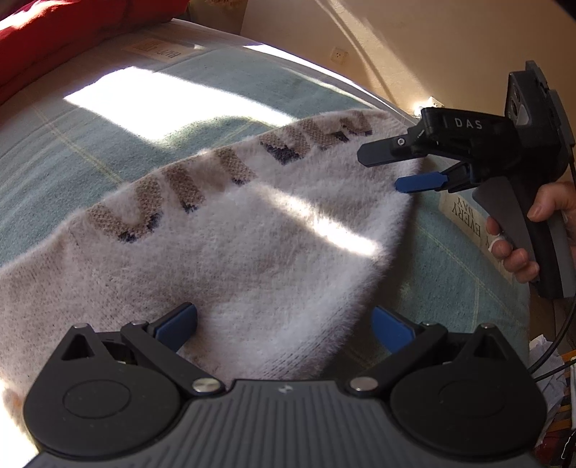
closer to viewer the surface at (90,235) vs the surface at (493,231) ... surface at (90,235)
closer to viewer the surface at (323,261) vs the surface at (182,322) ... surface at (182,322)
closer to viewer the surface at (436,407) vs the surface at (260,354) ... surface at (436,407)
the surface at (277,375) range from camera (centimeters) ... 12.2
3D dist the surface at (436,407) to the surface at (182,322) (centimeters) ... 10.9
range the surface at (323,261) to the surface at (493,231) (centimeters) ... 14.9
